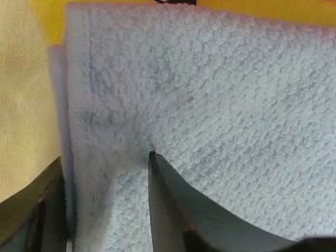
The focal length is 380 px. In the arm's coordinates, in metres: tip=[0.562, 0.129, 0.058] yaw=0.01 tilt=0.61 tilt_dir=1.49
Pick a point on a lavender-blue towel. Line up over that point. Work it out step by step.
Lavender-blue towel: pixel (253, 134)
Going straight down, the gripper lands at: (108, 163)
Offset right in the picture ~ 0.056 m
Offset up in the picture ~ 0.011 m
Picture right, in the arm's axes = (cos(yaw), sin(yaw)) = (cos(0.01), sin(0.01)) = (1.000, 0.010)
Picture up, in the arm's axes = (-sin(yaw), cos(yaw)) = (-0.010, 1.000)
Move = offset right * picture right + offset up * picture up = 0.056 * (1.000, 0.010) + 0.011 * (-0.010, 1.000) = (0.056, 0.012) m
Target = tip + move = (0.562, 0.129) + (0.056, 0.012) = (0.618, 0.141) m
Length of the move = sqrt(0.056**2 + 0.012**2) = 0.057 m
Lined up before the move (within 0.02 m)? 0.057 >= 0.02, so no
